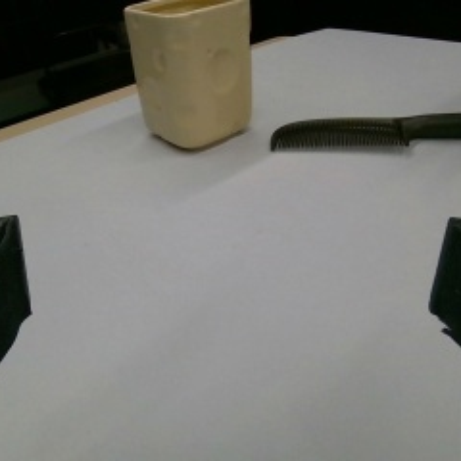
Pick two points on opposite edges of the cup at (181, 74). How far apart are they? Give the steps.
Actual span ≈ 9.8 cm
Edge pixels: (135, 74), (250, 74)
Span in the image = 250 - 135 = 115 px
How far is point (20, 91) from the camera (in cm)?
162.2
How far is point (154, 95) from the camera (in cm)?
35.4
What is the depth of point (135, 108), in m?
0.47
